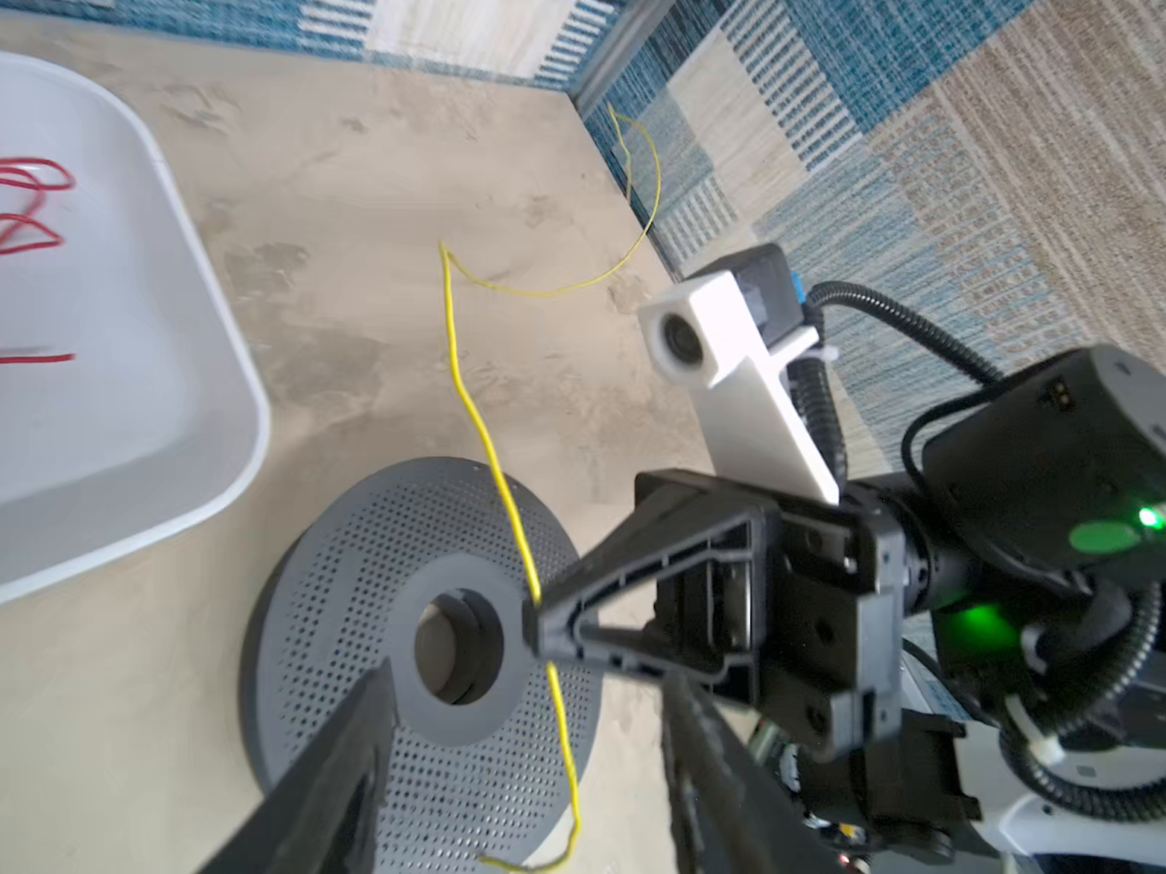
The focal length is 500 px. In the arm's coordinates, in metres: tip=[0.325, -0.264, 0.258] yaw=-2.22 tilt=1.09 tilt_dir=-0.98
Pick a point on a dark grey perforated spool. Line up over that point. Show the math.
Dark grey perforated spool: pixel (475, 797)
Where the gripper would land: (278, 719)
Gap right in the image ~ 0.087 m
Gap up in the image ~ -0.032 m
Image right, in the arm's axes = (cos(yaw), sin(yaw)) = (cos(-2.22), sin(-2.22)) = (-0.605, -0.797)
Image up, in the arm's axes = (-sin(yaw), cos(yaw)) = (0.797, -0.605)
Move = gap right * image right + gap up * image up = 0.087 * (-0.605, -0.797) + (-0.032) * (0.797, -0.605) = (-0.078, -0.050) m
Goal = tip + move = (0.325, -0.264) + (-0.078, -0.050) = (0.247, -0.314) m
Distance to move = sqrt((-0.078)**2 + (-0.050)**2) = 0.093 m
Lined up before moving (within 0.02 m)? 0.093 >= 0.02, so no
